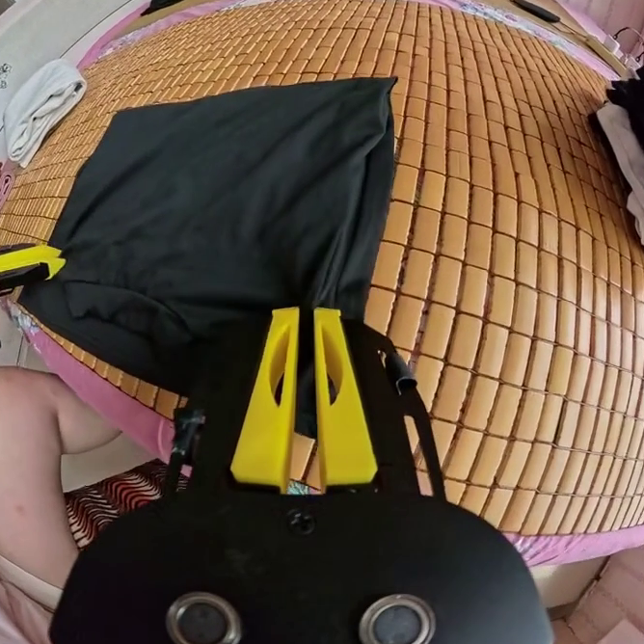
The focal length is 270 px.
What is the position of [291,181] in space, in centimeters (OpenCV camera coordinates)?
(-2.6, -12.4, 21.9)

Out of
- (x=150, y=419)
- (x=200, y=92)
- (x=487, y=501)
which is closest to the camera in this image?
(x=487, y=501)

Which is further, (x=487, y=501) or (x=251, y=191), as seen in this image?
(x=251, y=191)

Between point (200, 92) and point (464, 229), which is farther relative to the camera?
point (200, 92)

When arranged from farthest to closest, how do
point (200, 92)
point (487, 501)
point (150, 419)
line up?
point (200, 92), point (150, 419), point (487, 501)

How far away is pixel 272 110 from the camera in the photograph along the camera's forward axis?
241mm

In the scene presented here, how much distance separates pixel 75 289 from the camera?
0.230 metres

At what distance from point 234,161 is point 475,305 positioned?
259 millimetres

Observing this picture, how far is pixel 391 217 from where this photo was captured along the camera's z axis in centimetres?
21.6

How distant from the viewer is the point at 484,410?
0.182m

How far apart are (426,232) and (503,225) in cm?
7.7

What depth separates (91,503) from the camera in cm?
28.0

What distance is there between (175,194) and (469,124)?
33.3 centimetres

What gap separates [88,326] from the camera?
8.94 inches

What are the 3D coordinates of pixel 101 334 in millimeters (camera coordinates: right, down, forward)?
(-228, 15, 224)

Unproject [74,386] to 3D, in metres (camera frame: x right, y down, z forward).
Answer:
(-0.308, 0.085, 0.247)

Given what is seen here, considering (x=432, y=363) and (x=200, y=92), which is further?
(x=200, y=92)

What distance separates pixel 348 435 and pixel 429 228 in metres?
0.197

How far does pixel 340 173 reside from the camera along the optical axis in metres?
0.209

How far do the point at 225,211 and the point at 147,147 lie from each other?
0.182 m

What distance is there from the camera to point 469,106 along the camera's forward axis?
23.4cm

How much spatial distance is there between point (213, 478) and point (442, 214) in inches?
9.59

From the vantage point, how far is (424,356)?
195mm
